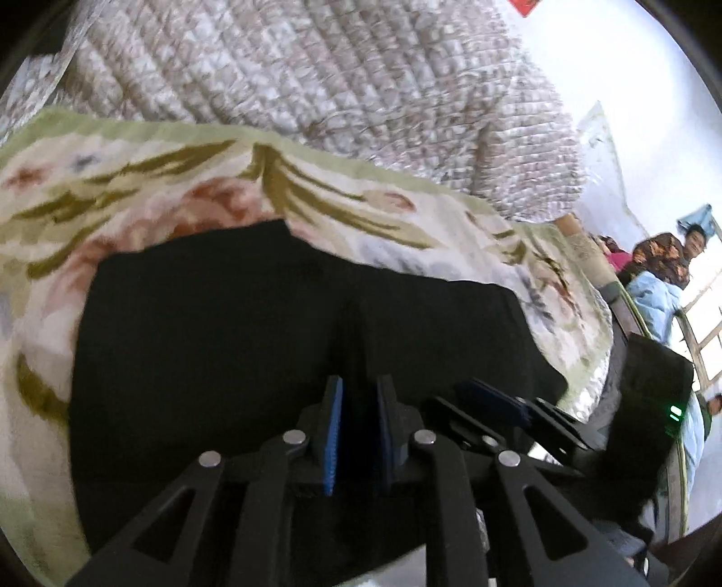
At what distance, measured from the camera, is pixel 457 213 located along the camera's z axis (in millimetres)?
444

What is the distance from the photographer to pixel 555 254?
0.702 m

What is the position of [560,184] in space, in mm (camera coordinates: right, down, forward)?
(694, -431, 687)

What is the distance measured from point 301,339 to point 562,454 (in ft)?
0.614

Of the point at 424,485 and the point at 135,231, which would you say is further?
the point at 135,231

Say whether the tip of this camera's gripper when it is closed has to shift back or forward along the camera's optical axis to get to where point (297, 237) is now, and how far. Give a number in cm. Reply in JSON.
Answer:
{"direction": "forward", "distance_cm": 6.9}

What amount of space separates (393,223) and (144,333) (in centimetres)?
29.8

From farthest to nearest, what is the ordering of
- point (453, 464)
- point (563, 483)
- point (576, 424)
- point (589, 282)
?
point (589, 282) > point (576, 424) > point (563, 483) > point (453, 464)

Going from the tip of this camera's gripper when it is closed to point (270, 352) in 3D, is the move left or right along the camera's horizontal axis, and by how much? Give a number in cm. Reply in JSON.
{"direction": "left", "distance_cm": 4.7}

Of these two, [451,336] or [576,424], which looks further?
[451,336]

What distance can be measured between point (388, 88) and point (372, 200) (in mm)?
217

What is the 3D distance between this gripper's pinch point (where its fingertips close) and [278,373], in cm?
4.3

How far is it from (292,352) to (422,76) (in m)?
0.470

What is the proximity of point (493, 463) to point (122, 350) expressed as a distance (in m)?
0.167

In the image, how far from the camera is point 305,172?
313 millimetres

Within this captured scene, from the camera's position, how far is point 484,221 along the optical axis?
523 millimetres

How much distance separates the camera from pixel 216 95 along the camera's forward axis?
272mm

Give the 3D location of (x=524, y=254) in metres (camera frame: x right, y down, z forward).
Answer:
(0.364, -0.121, 0.516)

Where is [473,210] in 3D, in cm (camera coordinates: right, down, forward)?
(24.7, -21.2, 52.5)

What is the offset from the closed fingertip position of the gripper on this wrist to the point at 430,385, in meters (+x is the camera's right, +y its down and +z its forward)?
(0.052, 0.018, 0.056)

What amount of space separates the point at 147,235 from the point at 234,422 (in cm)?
15.4

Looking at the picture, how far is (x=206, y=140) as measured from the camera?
0.258 m

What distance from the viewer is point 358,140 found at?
423mm

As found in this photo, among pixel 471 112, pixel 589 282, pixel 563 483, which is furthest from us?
pixel 589 282

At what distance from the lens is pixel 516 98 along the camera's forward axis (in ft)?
1.287

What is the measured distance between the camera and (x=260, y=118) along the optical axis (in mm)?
330
